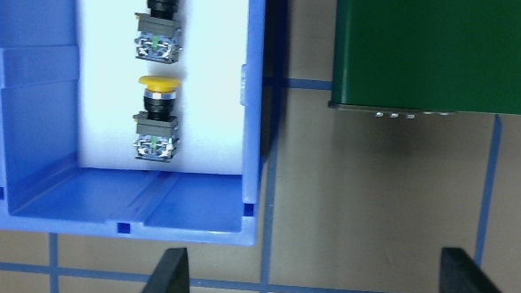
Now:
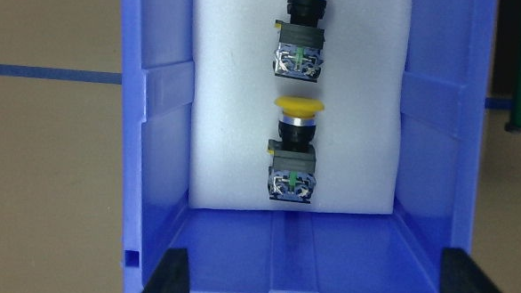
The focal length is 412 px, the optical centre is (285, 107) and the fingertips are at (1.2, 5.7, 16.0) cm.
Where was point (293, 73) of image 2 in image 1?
[151, 56]
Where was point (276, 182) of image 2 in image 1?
[141, 144]
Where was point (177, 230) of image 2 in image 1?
[58, 182]
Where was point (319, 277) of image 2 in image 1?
[155, 213]
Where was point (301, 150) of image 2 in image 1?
[161, 119]
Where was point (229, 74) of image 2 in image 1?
[107, 56]
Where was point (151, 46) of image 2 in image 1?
[13, 31]
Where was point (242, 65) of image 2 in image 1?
[118, 49]
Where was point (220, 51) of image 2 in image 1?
[99, 37]
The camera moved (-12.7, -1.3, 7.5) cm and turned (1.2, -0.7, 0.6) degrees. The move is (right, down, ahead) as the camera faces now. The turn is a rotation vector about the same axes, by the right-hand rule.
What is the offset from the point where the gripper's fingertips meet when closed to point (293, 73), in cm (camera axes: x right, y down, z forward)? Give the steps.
Match in image 1: (151, 56)
Lens distortion: small
Without the rotation = (151, 56) rotated by (-1.2, 0.7, -0.6) degrees = (156, 66)
Shift in x = 156 - 293 = -137 px
Pixels from centre = 156 - 285 = -129 px
Depth = (focal length * move right - pixels from centre * move ahead) / shift = (412 * (-12.7) - (-129) * 7.5) / (-137) = (-5232.4 - (-967.5)) / (-137) = -4264.9 / (-137) = 31.1 cm
Right of the camera = (x - centre x) * depth / focal length = (293 - 285) * 31.1 / 412 = 0.6 cm
Down from the camera = (y - centre y) * depth / focal length = (73 - 107) * 31.1 / 412 = -2.6 cm
From the fingertips = (right, down, depth) - fingertips = (0.6, -2.6, 31.1) - (1.2, 5.7, 16.0) = (-0.6, -8.3, 15.1) cm
Is that point where the fingertips would close? no
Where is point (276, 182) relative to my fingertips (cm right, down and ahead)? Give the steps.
Match in image 1: (141, 144)
Lens distortion: small
Without the rotation = (141, 144) rotated by (-1.2, 0.7, -0.6) degrees = (147, 154)
Shift in x = 147 - 276 = -129 px
Pixels from centre = 147 - 285 = -138 px
Depth = (focal length * move right - pixels from centre * move ahead) / shift = (412 * (-12.7) - (-138) * 7.5) / (-129) = (-5232.4 - (-1035)) / (-129) = -4197.4 / (-129) = 32.5 cm
Right of the camera = (x - centre x) * depth / focal length = (276 - 285) * 32.5 / 412 = -0.7 cm
Down from the camera = (y - centre y) * depth / focal length = (182 - 107) * 32.5 / 412 = 5.9 cm
From the fingertips = (right, down, depth) - fingertips = (-0.7, 5.9, 32.5) - (1.2, 5.7, 16.0) = (-1.9, 0.2, 16.5) cm
Is that point where the fingertips would close? no
